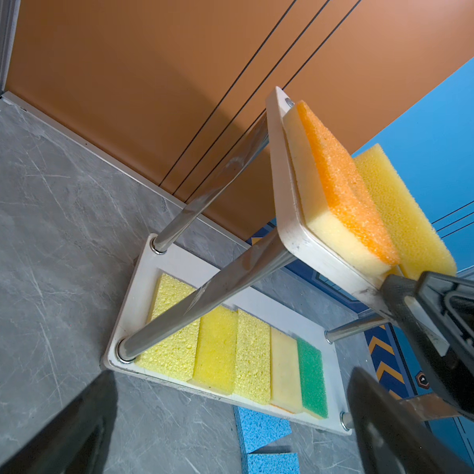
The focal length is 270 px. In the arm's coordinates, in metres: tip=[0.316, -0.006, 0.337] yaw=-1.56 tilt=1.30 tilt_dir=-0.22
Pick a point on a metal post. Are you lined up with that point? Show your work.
Metal post: pixel (268, 255)
Spot straight below the gripper: (29, 464)
Gap right in the image: about 0.040 m
Gap up in the image: about 0.081 m
Image right, in the arm's axes = (cos(yaw), sin(yaw)) = (cos(-1.56), sin(-1.56)) = (0.011, -1.000)
Image up, in the arm's axes = (-sin(yaw), cos(yaw)) = (1.000, 0.011)
Move = gap right * image right + gap up * image up = 0.040 * (0.011, -1.000) + 0.081 * (1.000, 0.011) = (0.081, -0.039) m
Target = tip + move = (0.316, -0.006) + (0.081, -0.039) = (0.397, -0.045) m
Distance to move = sqrt(0.081^2 + (-0.039)^2) = 0.090 m
Lined up (within 0.02 m)? 0.090 >= 0.02, so no
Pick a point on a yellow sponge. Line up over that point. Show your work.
Yellow sponge: pixel (252, 346)
Spot straight below the gripper: (29, 464)
Gap right in the image: about 0.245 m
Gap up in the image: about 0.146 m
Image right, in the arm's axes = (cos(yaw), sin(yaw)) = (cos(-1.56), sin(-1.56)) = (0.011, -1.000)
Image up, in the arm's axes = (-sin(yaw), cos(yaw)) = (1.000, 0.011)
Move = gap right * image right + gap up * image up = 0.245 * (0.011, -1.000) + 0.146 * (1.000, 0.011) = (0.149, -0.243) m
Target = tip + move = (0.316, -0.006) + (0.149, -0.243) = (0.465, -0.249) m
Distance to move = sqrt(0.149^2 + (-0.243)^2) = 0.285 m
Lined up to begin with (within 0.02 m)? 0.285 >= 0.02, so no
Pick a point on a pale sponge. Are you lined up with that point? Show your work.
Pale sponge: pixel (399, 204)
Spot straight below the gripper: (29, 464)
Gap right in the image: about 0.124 m
Gap up in the image: about 0.129 m
Image right, in the arm's axes = (cos(yaw), sin(yaw)) = (cos(-1.56), sin(-1.56)) = (0.011, -1.000)
Image up, in the arm's axes = (-sin(yaw), cos(yaw)) = (1.000, 0.011)
Move = gap right * image right + gap up * image up = 0.124 * (0.011, -1.000) + 0.129 * (1.000, 0.011) = (0.130, -0.123) m
Target = tip + move = (0.316, -0.006) + (0.130, -0.123) = (0.446, -0.129) m
Distance to move = sqrt(0.130^2 + (-0.123)^2) = 0.179 m
Lined up (within 0.02 m)? 0.179 >= 0.02, so no
